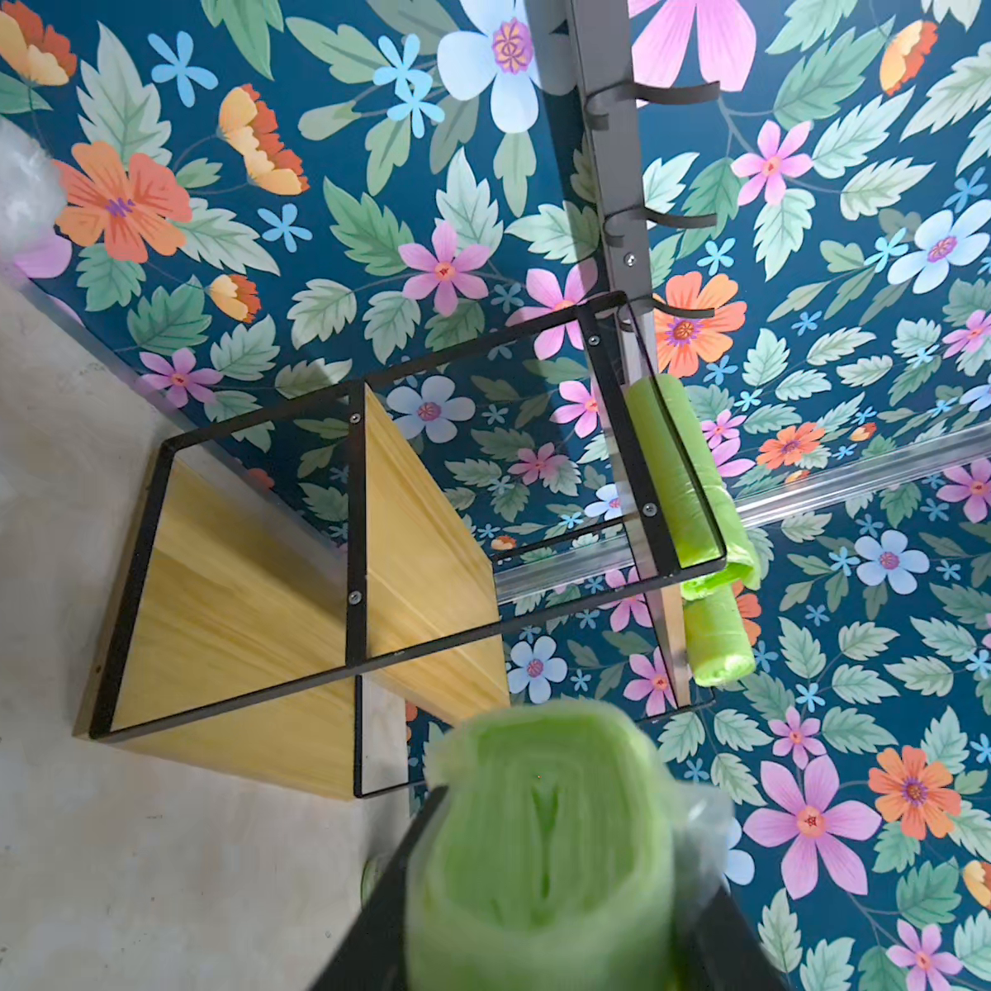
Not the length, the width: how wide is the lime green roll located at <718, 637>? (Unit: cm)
Best guess: 4.0 centimetres.
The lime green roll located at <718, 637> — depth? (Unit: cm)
About 36.7 centimetres.
